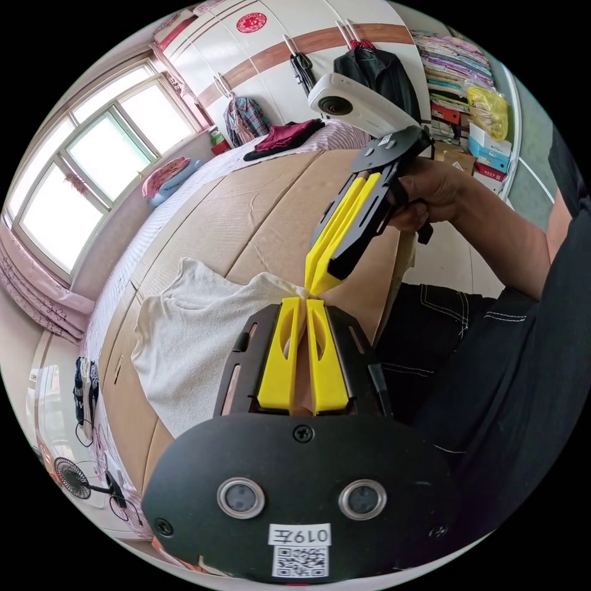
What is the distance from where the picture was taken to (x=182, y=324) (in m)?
0.287

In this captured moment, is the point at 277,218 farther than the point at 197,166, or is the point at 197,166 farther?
the point at 197,166

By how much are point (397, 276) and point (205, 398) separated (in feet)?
1.089

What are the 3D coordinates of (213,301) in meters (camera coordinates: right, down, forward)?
(-0.146, 0.004, 0.280)

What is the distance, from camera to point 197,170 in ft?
4.925

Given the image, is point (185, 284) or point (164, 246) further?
point (164, 246)

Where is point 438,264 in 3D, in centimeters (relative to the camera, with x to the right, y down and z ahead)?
(90.6, -22.8, 89.1)

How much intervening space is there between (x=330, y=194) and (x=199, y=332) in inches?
14.96

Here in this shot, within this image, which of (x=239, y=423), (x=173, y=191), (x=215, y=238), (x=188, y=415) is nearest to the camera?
(x=239, y=423)

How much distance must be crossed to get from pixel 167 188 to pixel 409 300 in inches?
93.15

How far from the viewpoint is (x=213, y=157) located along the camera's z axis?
2.116 m

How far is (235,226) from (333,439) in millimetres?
473

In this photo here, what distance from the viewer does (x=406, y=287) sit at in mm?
254

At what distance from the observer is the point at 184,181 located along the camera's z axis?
1.489m

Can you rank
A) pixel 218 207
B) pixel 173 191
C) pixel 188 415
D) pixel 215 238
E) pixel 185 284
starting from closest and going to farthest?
1. pixel 188 415
2. pixel 185 284
3. pixel 215 238
4. pixel 218 207
5. pixel 173 191

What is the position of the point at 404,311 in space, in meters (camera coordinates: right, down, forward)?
(0.157, 0.017, 0.230)

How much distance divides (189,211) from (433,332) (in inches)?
38.60

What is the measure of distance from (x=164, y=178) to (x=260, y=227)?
213.1cm

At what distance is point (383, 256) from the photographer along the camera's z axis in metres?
0.238

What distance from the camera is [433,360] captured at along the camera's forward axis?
188 mm

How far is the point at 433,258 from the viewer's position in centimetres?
92.0

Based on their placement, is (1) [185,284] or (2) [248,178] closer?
(1) [185,284]

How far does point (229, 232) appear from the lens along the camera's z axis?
411 millimetres
